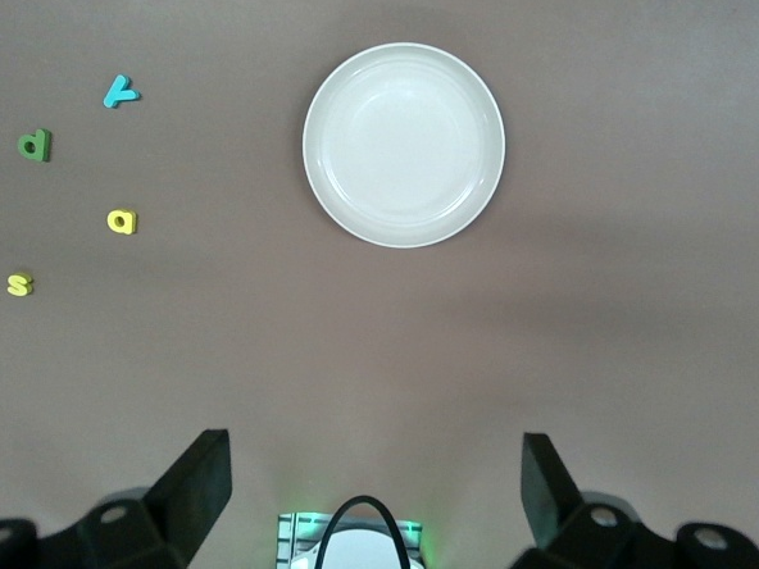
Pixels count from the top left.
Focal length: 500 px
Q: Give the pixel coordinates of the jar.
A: No jar in view, so I can't say.
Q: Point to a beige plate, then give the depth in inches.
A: x=404, y=145, 19.8 inches
